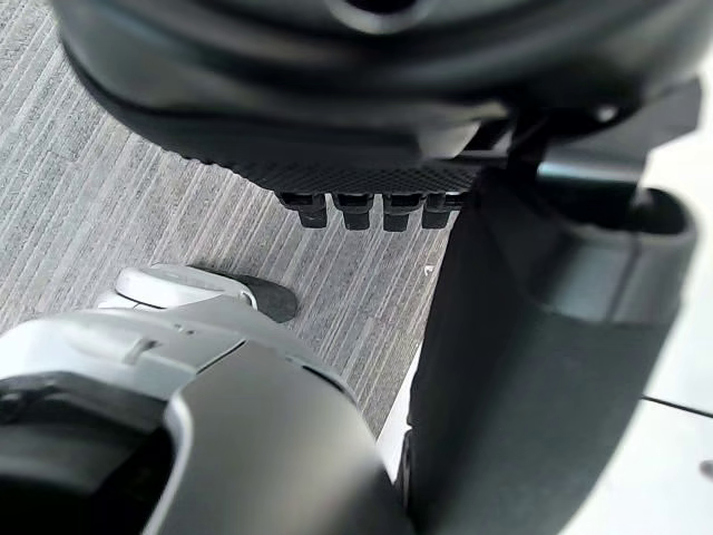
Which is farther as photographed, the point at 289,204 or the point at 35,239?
the point at 35,239

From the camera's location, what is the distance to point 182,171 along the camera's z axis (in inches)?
21.22

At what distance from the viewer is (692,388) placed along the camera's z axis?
0.196 metres

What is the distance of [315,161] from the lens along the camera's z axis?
6.5cm

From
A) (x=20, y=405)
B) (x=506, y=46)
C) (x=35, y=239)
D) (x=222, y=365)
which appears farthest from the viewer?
(x=35, y=239)

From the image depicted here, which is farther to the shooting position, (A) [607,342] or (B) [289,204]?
(B) [289,204]

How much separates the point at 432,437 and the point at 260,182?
0.068 metres

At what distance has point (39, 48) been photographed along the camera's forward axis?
50.3 centimetres

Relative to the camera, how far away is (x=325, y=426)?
92mm

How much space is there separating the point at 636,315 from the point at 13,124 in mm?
783

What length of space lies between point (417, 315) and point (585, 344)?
571 millimetres

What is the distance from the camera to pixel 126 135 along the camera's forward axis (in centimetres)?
52.6

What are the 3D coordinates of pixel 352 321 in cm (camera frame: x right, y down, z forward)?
(-3.4, 6.6, 58.4)

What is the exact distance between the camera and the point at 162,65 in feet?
0.140

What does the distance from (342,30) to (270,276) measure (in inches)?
21.58

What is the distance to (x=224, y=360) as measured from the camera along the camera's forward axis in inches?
3.85

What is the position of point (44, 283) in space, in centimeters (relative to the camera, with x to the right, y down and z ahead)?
(-50.2, 0.0, 50.2)

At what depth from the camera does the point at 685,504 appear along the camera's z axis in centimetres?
17.4

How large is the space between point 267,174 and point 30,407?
7.1 centimetres

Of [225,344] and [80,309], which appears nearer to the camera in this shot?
[225,344]

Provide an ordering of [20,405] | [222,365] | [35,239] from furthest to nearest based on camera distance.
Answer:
[35,239]
[222,365]
[20,405]

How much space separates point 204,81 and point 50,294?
2.163ft

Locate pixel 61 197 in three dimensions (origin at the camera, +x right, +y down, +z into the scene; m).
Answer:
(-0.480, -0.133, 0.508)
